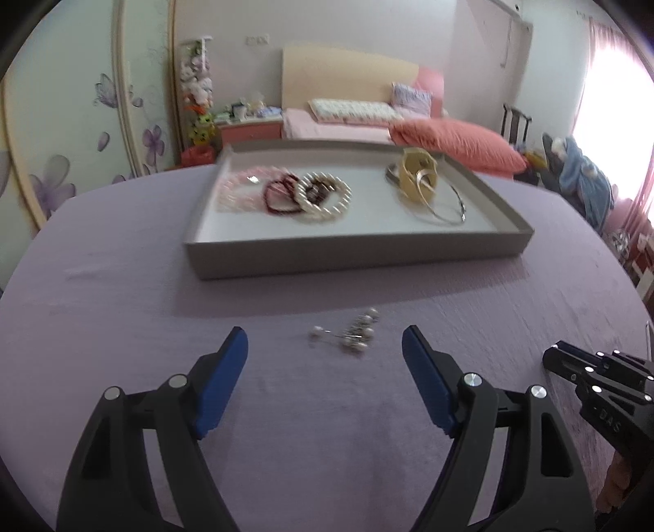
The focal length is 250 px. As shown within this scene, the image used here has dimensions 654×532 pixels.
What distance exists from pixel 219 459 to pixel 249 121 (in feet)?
6.177

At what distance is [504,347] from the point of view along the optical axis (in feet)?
0.481

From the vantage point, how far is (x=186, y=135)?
165.0 cm

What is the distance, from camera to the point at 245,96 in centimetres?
162.7

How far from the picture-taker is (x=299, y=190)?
9.20 inches

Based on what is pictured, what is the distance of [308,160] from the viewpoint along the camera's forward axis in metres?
0.312

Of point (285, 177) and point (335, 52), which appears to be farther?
point (335, 52)

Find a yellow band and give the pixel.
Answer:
(416, 174)

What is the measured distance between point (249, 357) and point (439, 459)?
124mm

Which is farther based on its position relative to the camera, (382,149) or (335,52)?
(335,52)

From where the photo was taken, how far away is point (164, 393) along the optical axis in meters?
0.060

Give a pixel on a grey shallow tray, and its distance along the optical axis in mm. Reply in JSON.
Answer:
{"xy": [355, 255], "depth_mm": 177}

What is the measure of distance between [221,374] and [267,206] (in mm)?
179

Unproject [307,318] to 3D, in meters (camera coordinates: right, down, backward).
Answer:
(-0.012, 0.033, -0.158)

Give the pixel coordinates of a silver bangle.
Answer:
(445, 208)

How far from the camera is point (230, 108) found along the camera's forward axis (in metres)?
1.610

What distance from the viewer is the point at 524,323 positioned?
0.162 meters

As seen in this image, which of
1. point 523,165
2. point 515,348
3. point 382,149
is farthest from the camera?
point 523,165

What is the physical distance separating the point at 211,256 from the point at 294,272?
60 millimetres

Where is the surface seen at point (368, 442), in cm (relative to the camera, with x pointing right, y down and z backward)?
(2.2, 9.1, -10.6)
